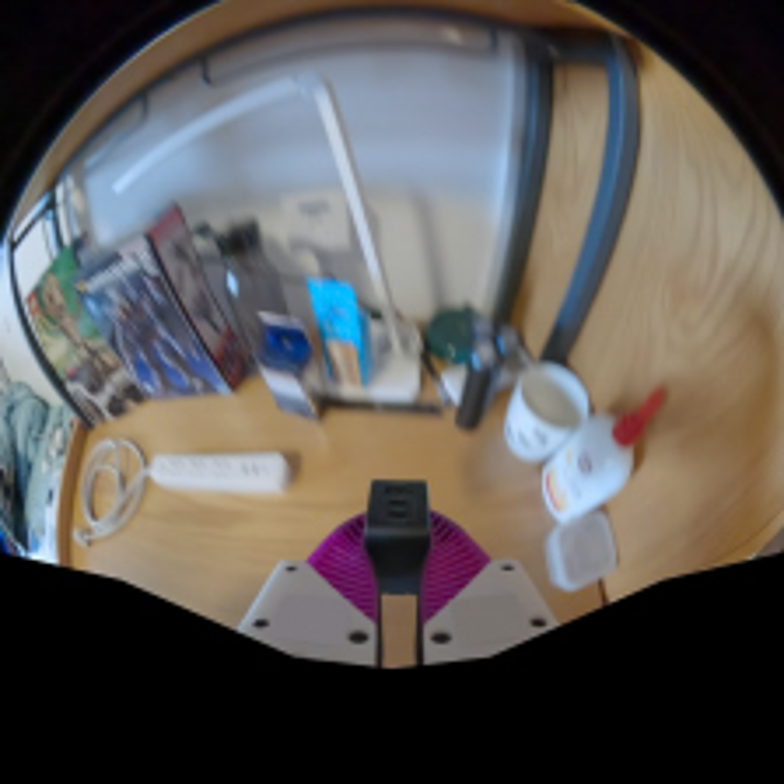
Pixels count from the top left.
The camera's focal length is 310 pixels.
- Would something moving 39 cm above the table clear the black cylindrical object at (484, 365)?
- Yes.
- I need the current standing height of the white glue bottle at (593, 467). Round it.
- Roughly 17 cm.
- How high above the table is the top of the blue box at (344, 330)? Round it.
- Roughly 18 cm.
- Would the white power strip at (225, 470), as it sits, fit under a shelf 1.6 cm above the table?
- No.
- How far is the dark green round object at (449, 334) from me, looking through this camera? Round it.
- Roughly 47 cm.
